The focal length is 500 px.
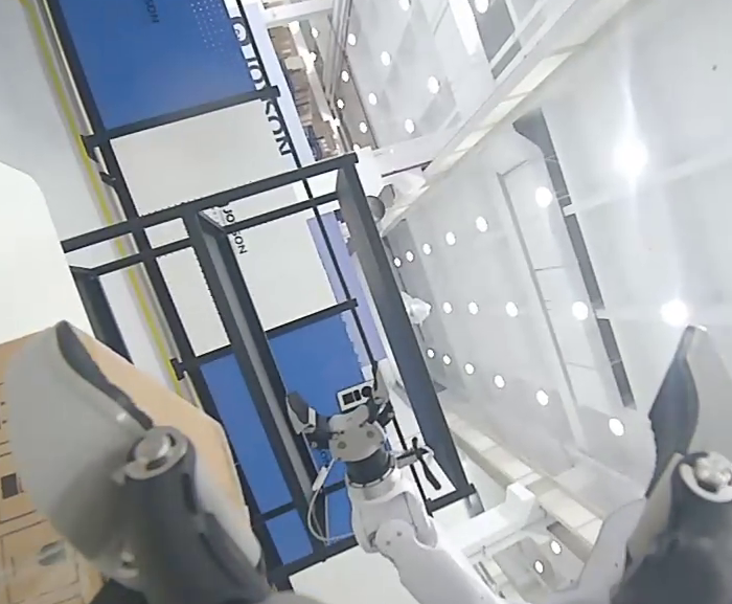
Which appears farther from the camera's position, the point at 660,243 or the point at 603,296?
the point at 603,296

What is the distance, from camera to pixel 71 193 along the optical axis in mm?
2589

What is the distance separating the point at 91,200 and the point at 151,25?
3.719ft

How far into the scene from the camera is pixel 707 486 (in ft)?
0.24

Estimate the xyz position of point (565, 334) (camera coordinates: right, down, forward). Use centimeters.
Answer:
(236.4, 38.6, 571.9)

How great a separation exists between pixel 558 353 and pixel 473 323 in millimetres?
1514

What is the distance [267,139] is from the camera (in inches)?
126.03

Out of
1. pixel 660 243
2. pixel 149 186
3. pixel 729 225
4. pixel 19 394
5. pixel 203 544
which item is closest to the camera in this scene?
pixel 203 544

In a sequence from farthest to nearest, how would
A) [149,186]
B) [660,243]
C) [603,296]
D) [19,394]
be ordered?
[603,296]
[660,243]
[149,186]
[19,394]

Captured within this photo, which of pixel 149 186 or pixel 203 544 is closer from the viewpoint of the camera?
pixel 203 544

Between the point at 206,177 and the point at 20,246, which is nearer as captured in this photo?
the point at 20,246

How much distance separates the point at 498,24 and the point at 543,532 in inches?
221.40

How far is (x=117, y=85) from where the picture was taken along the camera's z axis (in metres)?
3.05

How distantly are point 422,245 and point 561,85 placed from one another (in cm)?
299.0

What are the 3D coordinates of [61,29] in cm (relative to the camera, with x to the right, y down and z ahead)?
(-172.1, -153.6, 300.1)

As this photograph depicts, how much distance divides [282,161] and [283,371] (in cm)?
129.1

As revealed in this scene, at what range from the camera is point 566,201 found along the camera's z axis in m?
5.24

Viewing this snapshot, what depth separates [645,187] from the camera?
4308mm

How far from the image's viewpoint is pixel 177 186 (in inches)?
122.19

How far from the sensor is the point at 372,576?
10.449ft

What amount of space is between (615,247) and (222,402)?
3941 mm

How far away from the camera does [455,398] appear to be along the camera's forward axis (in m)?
7.69

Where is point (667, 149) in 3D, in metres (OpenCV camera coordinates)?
(2.612, -1.341, 4.029)
